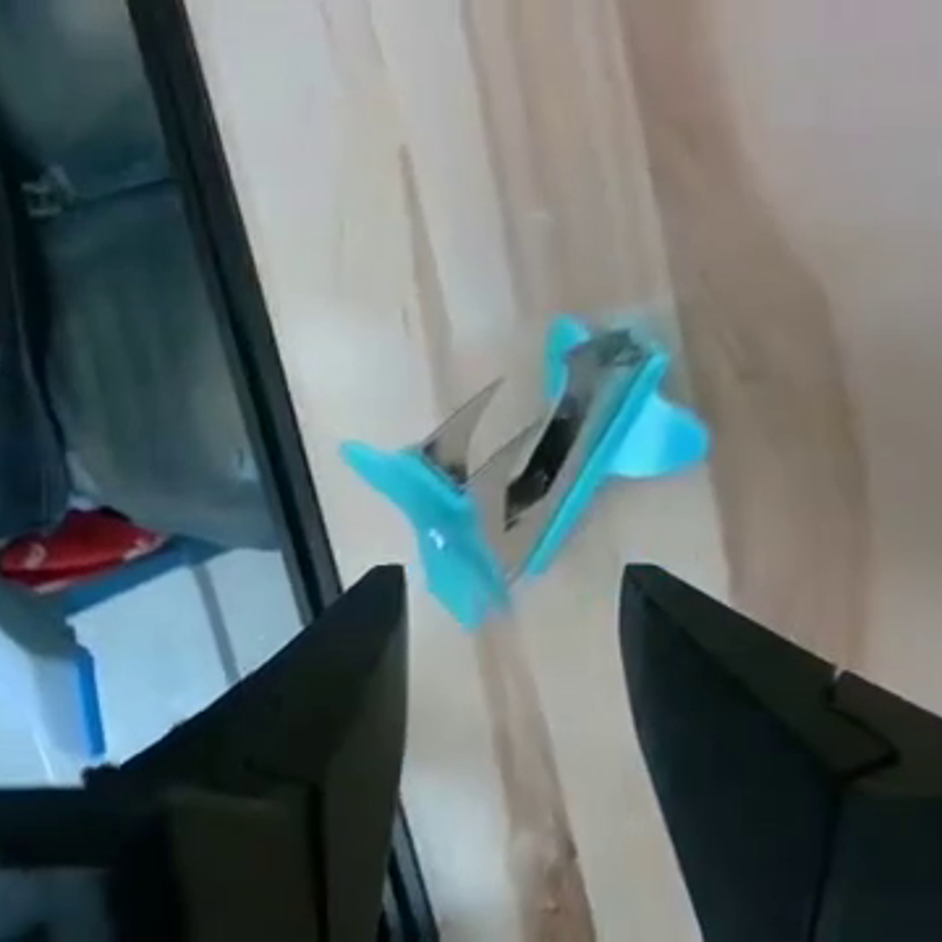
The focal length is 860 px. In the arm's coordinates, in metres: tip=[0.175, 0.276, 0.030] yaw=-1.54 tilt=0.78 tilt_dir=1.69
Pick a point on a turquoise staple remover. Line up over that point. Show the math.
Turquoise staple remover: at (522, 472)
Spot straight below the gripper: (703, 510)
Error right in the picture ≈ -0.022 m
Error up in the picture ≈ 0.006 m
Picture right, in the arm's axes = (cos(yaw), sin(yaw)) = (cos(-1.54), sin(-1.54)) = (0.031, -1.000)
Picture up, in the arm's axes = (-sin(yaw), cos(yaw)) = (1.000, 0.031)
Move = error right × picture right + error up × picture up = -0.022 × (0.031, -1.000) + 0.006 × (1.000, 0.031) = (0.005, 0.022) m
New position = tip + move = (0.175, 0.276) + (0.005, 0.022) = (0.180, 0.298) m
Length of the move = √(0.005² + 0.022²) = 0.023 m
Lined up before the move (within 0.02 m)? 0.023 ≥ 0.02, so no
